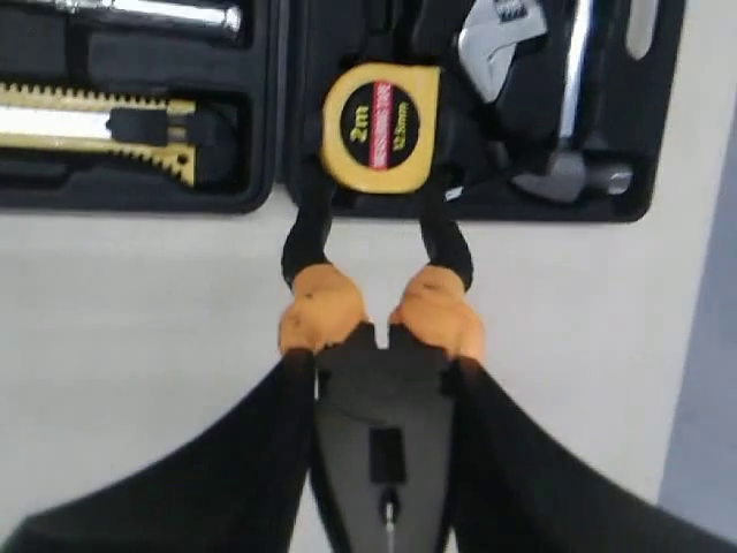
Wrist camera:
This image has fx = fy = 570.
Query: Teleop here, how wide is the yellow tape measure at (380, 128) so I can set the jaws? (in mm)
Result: 55 millimeters
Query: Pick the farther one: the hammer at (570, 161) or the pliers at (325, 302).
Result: the hammer
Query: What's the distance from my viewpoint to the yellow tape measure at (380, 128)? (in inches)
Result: 10.6 inches
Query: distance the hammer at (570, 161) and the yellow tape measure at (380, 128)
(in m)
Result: 0.110 meters
